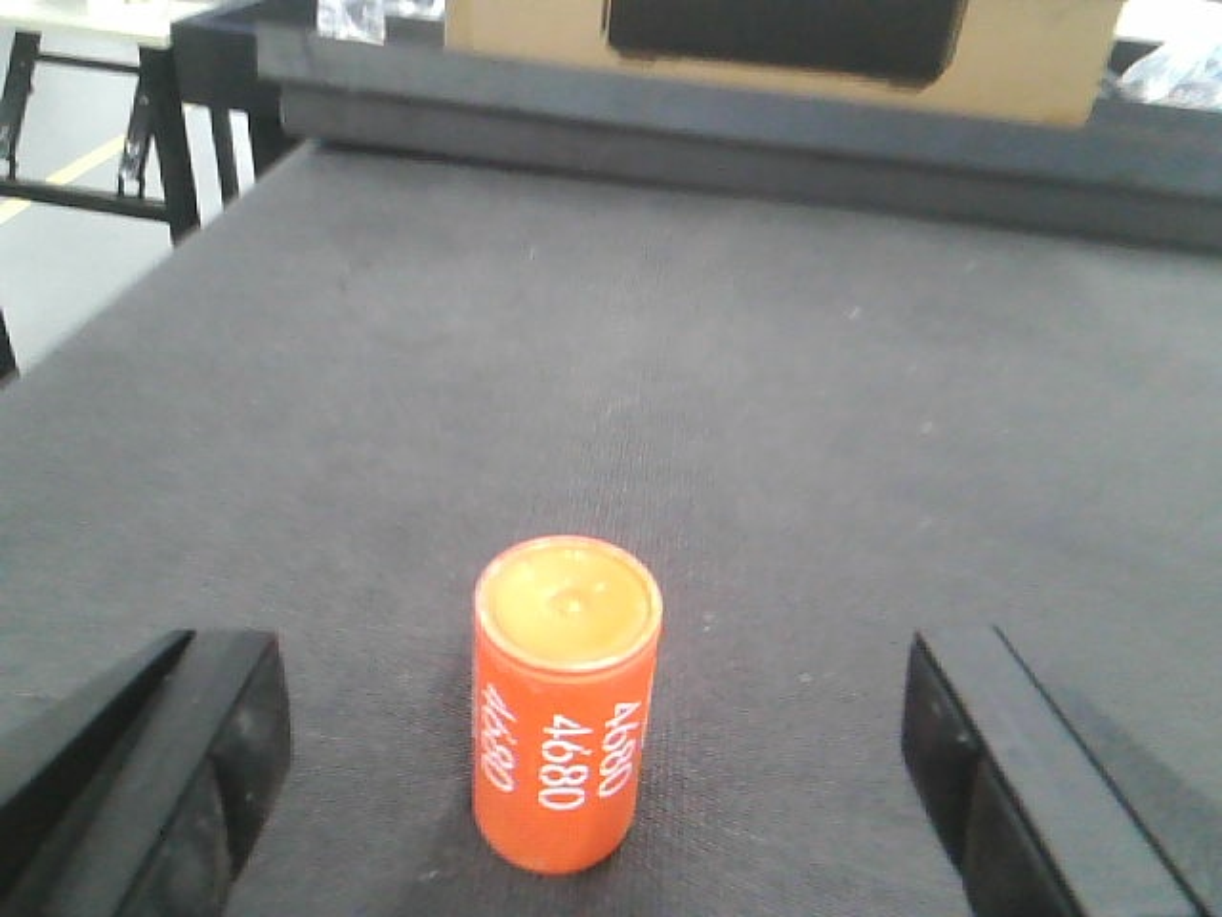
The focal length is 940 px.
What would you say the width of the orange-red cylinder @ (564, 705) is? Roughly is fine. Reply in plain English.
Just about 4 cm.
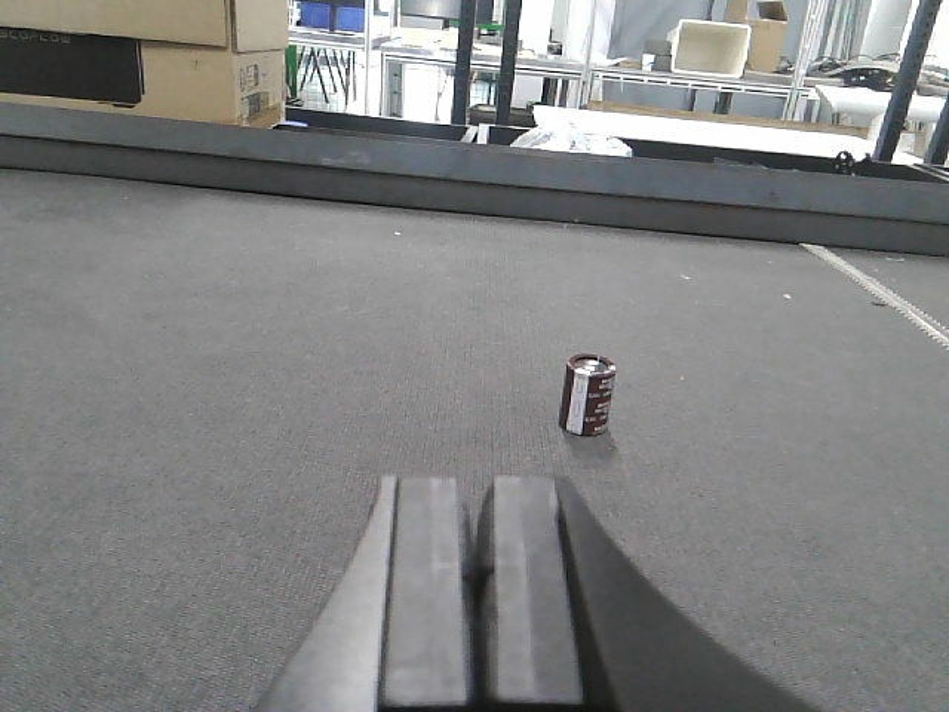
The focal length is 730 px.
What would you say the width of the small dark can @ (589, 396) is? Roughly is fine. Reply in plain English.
Just about 3 cm.
